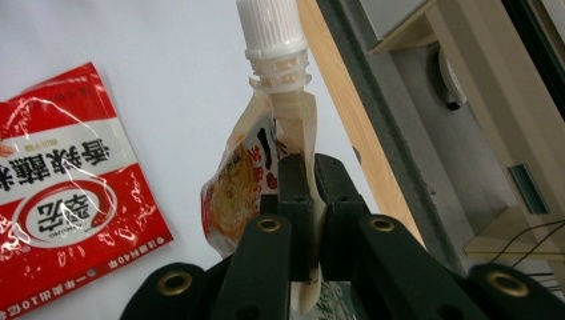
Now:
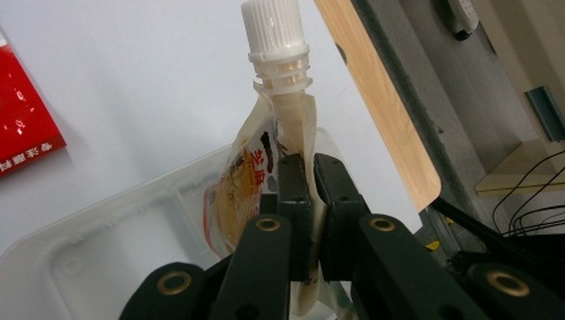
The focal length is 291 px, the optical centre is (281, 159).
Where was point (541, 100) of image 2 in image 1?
[522, 175]
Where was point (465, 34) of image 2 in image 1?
[457, 105]
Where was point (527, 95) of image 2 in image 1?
[509, 170]
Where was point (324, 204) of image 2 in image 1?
on the gripper
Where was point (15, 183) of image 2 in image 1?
[134, 264]
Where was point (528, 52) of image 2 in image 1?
[509, 133]
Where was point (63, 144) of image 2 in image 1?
[171, 239]
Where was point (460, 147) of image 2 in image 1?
[451, 208]
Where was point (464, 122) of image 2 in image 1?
[455, 185]
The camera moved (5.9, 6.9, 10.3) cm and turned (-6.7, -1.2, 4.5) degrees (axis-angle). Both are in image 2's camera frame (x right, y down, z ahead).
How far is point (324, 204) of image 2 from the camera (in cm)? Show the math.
Same point in image 1: it moves with the camera, so can't triangulate
Estimated depth ≈ 8.2 cm
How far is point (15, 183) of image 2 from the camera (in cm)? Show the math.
Same point in image 1: (134, 264)
Lens distortion: small
Without the rotation = (134, 264) rotated by (6.7, 1.2, -4.5) degrees = (154, 236)
Parallax in x = 154 − 15 = 139 px
Pixels from centre = 154 − 281 = -127 px
Depth = (focal length × move right − pixels from centre × move ahead) ÷ parallax = (291 × 5.9 − (-127) × 10.3) ÷ 139 = (1716.9 − (-1308.1)) ÷ 139 = 3025 ÷ 139 = 21.8 cm
